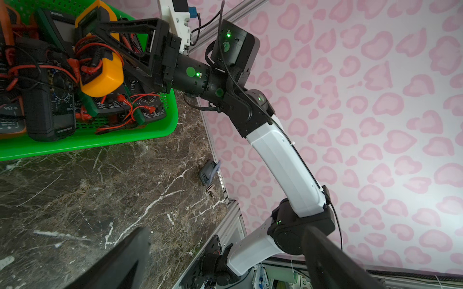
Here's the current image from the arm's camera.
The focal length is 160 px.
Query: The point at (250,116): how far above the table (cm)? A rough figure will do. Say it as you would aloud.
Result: Thirty-three centimetres.
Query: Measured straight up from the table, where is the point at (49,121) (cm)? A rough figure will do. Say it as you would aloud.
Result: Twelve centimetres.
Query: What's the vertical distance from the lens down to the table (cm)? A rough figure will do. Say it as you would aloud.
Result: Forty-two centimetres.
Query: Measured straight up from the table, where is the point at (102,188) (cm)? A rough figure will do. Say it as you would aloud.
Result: Zero centimetres.
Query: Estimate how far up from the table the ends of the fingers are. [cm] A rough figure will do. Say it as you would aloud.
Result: Thirty-six centimetres.
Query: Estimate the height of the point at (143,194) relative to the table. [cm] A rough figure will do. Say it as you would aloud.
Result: Zero centimetres.
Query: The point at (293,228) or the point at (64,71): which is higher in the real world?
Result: The point at (293,228).
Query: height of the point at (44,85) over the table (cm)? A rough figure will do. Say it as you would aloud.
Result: Fourteen centimetres.
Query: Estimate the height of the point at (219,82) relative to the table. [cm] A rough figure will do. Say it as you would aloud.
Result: Twenty-nine centimetres.
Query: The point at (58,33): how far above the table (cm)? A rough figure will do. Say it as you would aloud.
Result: Nine centimetres.
